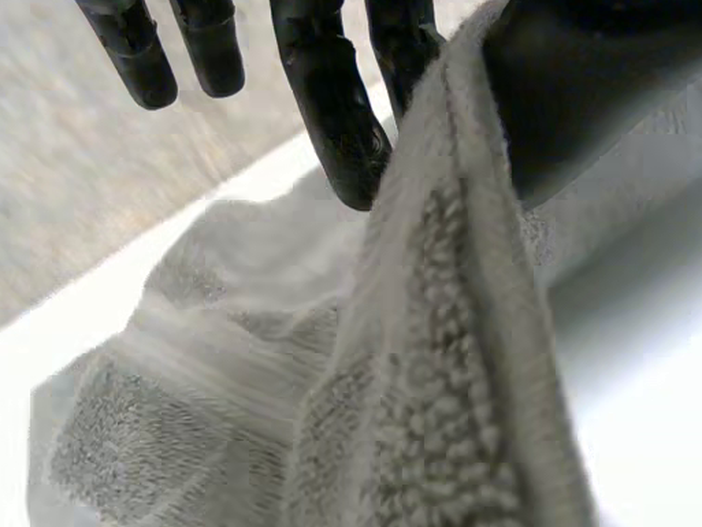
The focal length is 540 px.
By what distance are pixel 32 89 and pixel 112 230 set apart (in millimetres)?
165

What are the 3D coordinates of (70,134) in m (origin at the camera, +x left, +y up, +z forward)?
(0.301, 0.139, 0.588)

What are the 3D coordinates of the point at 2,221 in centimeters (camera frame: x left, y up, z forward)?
(35.6, 4.4, 56.5)

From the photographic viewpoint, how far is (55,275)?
0.599 meters

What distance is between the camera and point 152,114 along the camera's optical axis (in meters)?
0.632

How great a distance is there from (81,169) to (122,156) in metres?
0.045

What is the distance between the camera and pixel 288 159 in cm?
65.6

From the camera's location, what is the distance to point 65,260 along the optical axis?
602mm

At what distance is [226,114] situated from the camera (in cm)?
68.0

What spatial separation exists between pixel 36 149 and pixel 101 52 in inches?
5.00

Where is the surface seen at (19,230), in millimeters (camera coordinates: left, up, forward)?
(344, 35, 576)

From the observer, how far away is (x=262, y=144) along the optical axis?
0.712 metres

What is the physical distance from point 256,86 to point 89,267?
0.300 meters

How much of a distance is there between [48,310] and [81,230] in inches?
3.80

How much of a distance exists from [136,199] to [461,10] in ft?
1.989

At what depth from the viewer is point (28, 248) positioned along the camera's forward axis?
58.2 cm

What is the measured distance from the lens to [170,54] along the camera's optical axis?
24.92 inches

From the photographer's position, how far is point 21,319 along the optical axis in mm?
575
